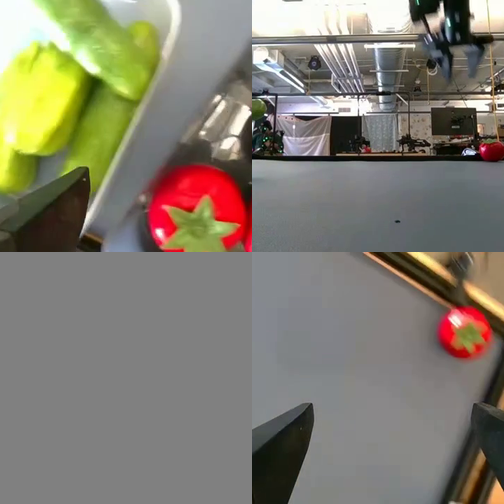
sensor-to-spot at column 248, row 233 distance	7.1 inches
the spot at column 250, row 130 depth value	8.8 inches
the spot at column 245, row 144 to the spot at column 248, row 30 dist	4.0 inches
